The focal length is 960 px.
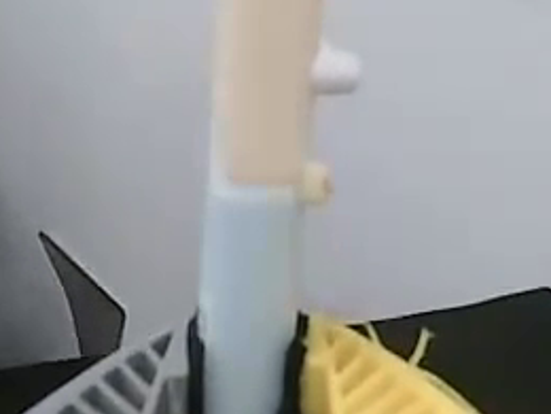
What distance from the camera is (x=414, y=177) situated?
912 mm

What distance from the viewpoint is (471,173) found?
863 millimetres

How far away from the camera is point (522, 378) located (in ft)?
1.938

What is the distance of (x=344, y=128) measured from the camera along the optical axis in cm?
97.8

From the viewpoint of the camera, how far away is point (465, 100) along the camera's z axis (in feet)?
2.819

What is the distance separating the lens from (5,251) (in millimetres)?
556

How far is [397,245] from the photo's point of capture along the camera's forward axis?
0.937 meters

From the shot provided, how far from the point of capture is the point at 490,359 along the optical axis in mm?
602

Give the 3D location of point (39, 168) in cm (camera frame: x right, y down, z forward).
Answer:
(-36.0, -5.8, 147.1)

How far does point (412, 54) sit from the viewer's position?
0.899m
